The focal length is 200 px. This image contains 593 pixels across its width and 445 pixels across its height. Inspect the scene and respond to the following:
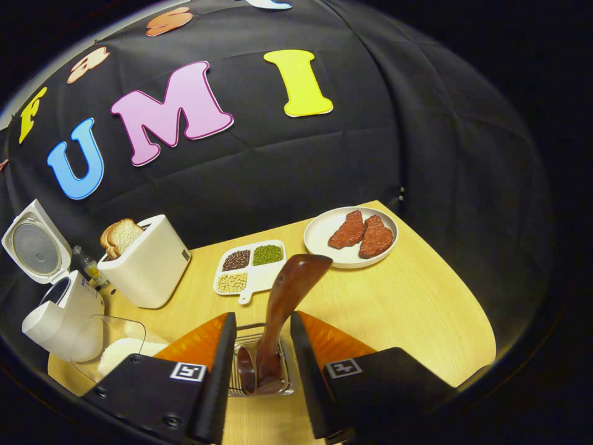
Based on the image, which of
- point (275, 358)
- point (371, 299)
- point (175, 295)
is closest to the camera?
point (275, 358)

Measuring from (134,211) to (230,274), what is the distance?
464 millimetres

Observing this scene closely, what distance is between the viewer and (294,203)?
61.0cm

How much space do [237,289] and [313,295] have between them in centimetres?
13.6

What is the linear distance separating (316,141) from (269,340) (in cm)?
55.0

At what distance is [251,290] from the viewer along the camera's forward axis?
1.033 feet

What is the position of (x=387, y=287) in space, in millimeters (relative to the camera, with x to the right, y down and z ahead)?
(142, 108, 263)

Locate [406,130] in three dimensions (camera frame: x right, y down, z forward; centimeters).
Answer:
(40.0, -35.2, 53.9)

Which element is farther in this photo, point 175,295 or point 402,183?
point 402,183

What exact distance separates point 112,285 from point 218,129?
661mm

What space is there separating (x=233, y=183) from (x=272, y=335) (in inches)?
19.48

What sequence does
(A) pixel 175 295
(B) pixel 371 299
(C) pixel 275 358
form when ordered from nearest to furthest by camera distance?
1. (C) pixel 275 358
2. (B) pixel 371 299
3. (A) pixel 175 295

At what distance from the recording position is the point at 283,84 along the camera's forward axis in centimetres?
42.9

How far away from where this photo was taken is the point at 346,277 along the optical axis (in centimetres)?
30.4

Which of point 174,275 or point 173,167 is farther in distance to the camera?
point 173,167

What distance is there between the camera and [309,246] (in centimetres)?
37.5

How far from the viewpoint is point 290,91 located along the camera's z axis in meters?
0.444

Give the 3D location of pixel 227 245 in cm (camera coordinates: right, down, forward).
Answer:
(-17.5, 6.8, 48.4)

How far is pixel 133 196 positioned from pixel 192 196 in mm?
222

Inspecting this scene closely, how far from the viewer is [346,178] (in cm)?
60.5

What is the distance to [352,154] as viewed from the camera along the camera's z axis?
1.877 feet

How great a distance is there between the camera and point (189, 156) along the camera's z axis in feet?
1.552

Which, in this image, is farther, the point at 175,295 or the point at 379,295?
the point at 175,295
